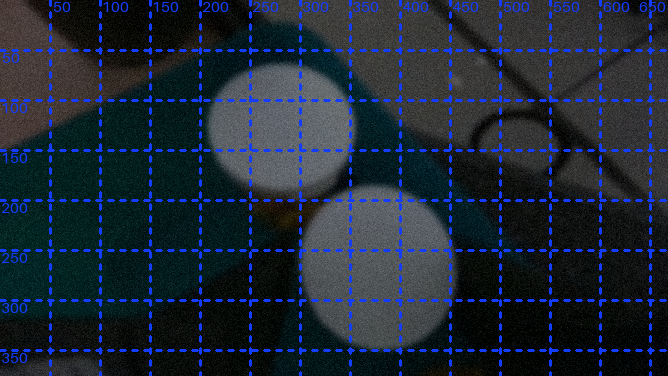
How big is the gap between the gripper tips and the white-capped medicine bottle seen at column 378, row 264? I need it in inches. 0.9 inches
